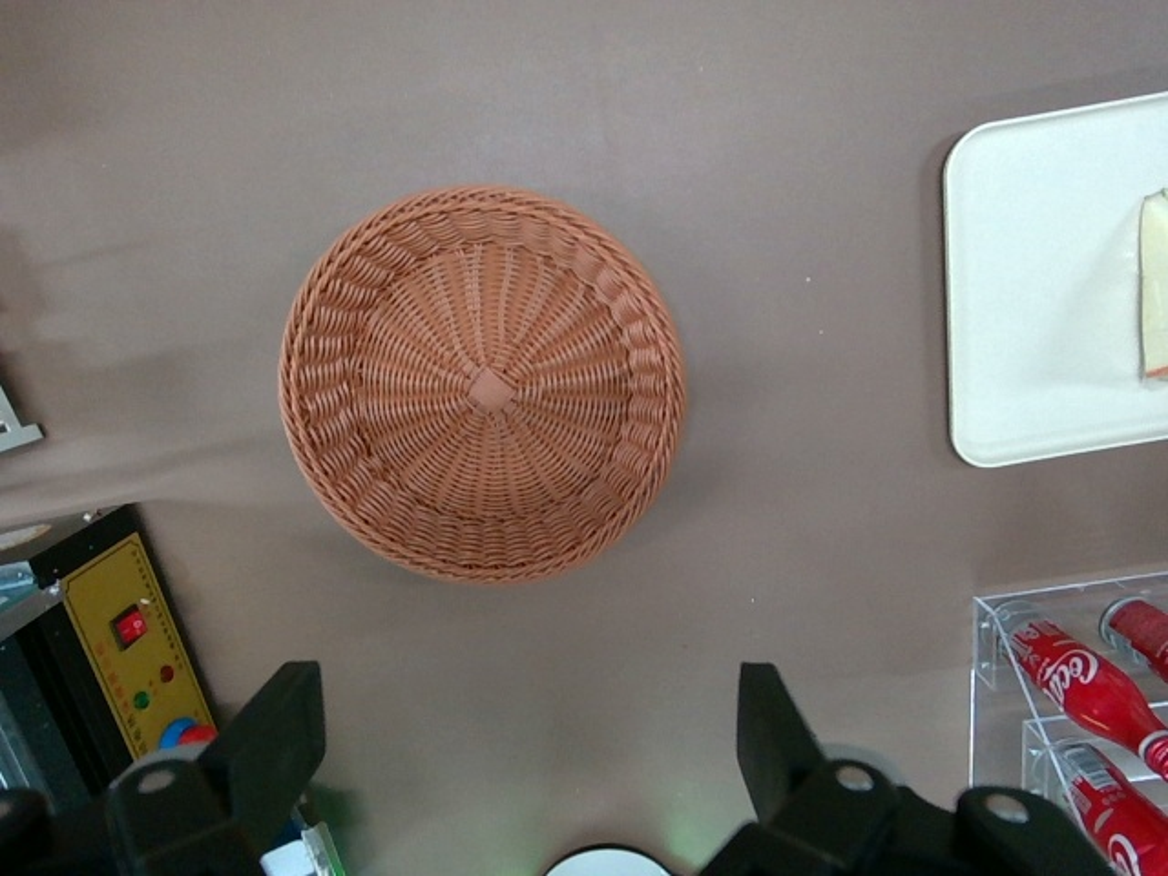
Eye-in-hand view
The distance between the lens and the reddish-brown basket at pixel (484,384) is 55.1 centimeters.
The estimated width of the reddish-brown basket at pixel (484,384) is 28.8 centimeters.
